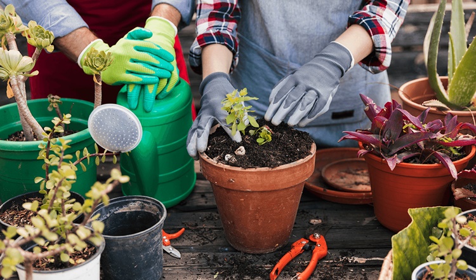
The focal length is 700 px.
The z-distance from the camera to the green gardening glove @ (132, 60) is 1.546 meters.
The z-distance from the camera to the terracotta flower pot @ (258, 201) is 1.372 meters.
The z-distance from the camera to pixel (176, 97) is 1.551 meters.
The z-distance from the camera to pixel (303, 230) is 1.469 meters.
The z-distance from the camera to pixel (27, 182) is 1.418 meters.
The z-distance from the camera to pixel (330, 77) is 1.519 meters.
